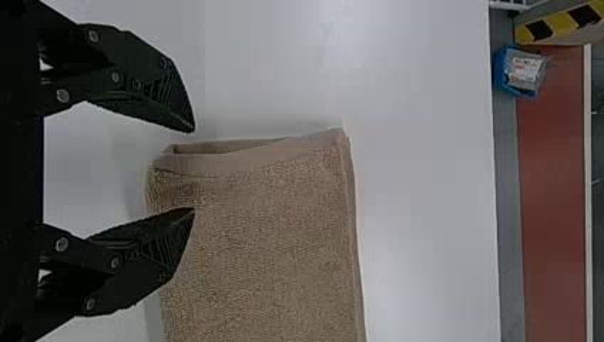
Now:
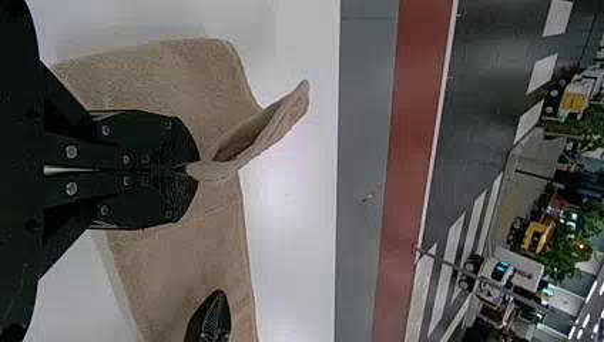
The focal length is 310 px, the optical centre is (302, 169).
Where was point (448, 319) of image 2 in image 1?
out of view
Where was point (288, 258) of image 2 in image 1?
out of view
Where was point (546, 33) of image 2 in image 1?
out of view
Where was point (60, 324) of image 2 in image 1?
out of view
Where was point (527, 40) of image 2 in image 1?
out of view
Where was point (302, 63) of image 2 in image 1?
[455, 300]
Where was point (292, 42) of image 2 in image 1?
[442, 280]
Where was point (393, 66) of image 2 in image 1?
[518, 179]
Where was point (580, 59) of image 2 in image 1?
out of view
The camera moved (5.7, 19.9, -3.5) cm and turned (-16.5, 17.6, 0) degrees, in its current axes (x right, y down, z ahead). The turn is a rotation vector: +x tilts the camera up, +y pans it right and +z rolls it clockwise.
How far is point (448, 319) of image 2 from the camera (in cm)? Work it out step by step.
In image 1: out of view, so can't triangulate
Depth by eye ≈ 602.5 cm
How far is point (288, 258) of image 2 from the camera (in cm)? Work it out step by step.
In image 1: out of view, so can't triangulate
Depth by eye ≈ 57.2 cm
